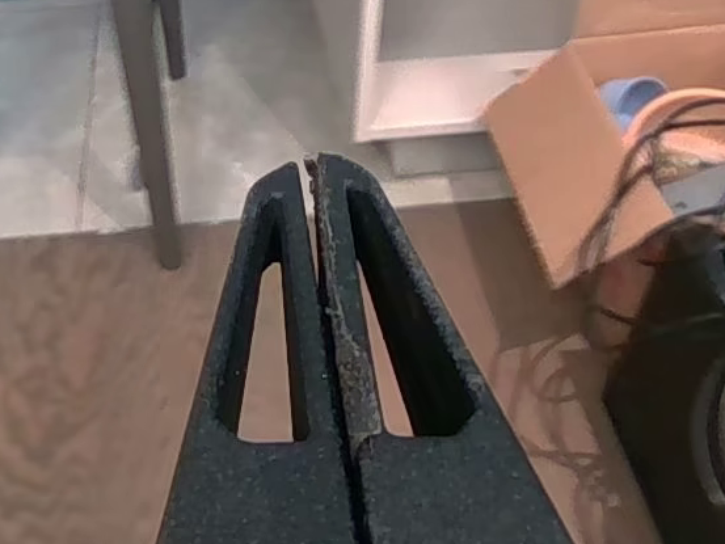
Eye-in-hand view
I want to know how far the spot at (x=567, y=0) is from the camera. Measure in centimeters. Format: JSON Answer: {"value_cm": 130.5}
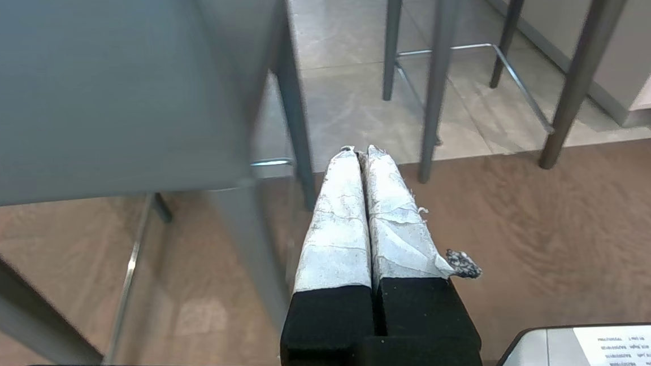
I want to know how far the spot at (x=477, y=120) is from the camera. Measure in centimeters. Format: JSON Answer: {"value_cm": 119.5}
